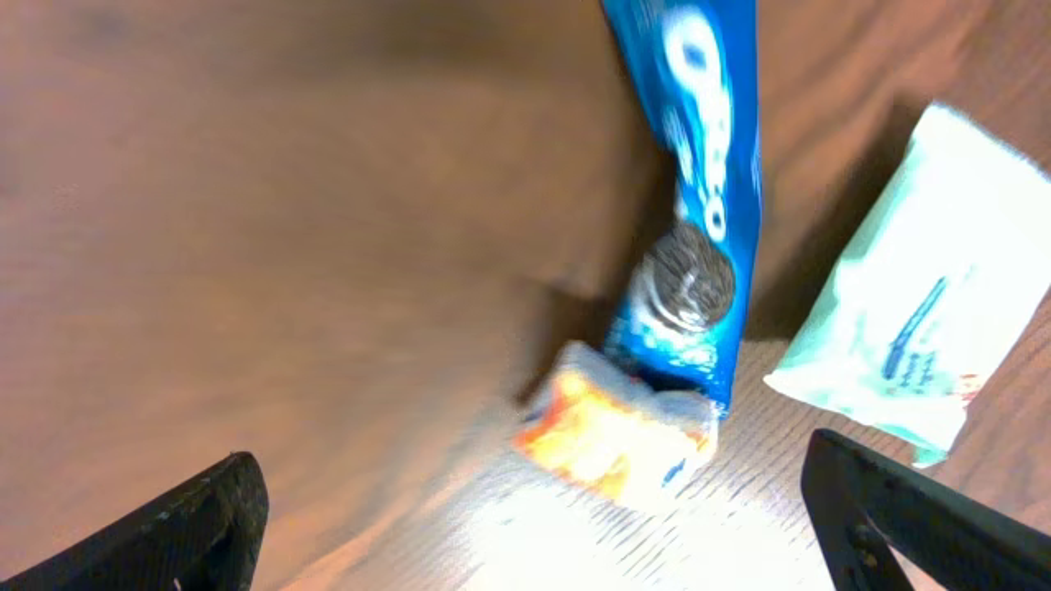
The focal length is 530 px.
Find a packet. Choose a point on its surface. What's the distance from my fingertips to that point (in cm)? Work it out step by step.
Where the fingertips would meet: pixel (519, 488), depth ≈ 9.5 cm
Packet: pixel (931, 294), depth ≈ 21.6 cm
Forward = object depth - fingertip depth = 21.6 - 9.5 = 12.1 cm
Right of the fingertips ≈ 16.9 cm
Down from the fingertips ≈ -3.4 cm
Distance = √(forward² + right² + down²) = √(12.1² + 16.9² + (-3.4)²) = 21.1 cm
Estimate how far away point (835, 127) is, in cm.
23.7
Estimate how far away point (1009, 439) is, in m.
0.247
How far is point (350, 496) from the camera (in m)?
0.261
